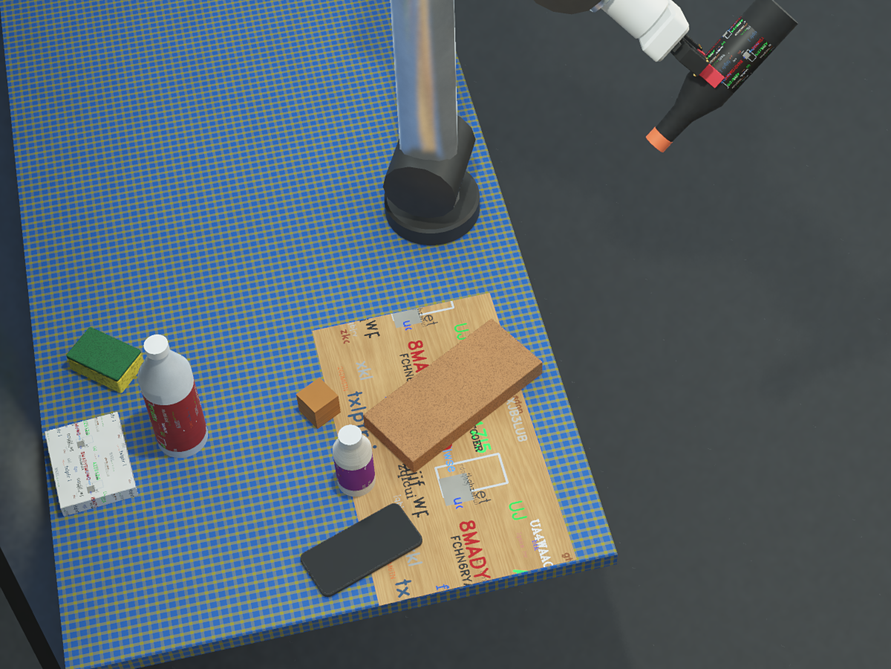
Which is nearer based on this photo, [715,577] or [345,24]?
[345,24]

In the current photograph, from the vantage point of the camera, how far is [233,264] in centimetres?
248.7

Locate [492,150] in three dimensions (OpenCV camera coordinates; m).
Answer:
(0.098, -0.383, 3.580)

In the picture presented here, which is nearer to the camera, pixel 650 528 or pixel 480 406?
pixel 480 406

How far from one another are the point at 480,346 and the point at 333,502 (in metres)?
0.300

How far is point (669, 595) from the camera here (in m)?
2.960

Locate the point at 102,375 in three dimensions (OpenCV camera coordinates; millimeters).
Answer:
(-469, 56, 2345)

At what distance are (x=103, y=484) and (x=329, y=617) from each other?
0.354 m

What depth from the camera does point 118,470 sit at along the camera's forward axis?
2.260 metres

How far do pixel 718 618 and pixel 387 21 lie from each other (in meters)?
1.147

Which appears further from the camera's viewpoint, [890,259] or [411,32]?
[890,259]

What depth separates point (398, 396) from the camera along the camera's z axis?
2.305 metres

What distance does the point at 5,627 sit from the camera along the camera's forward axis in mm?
2967

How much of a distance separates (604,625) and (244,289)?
921mm

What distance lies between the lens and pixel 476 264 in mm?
2471

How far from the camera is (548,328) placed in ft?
10.843

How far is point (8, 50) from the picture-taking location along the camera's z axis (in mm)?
2762
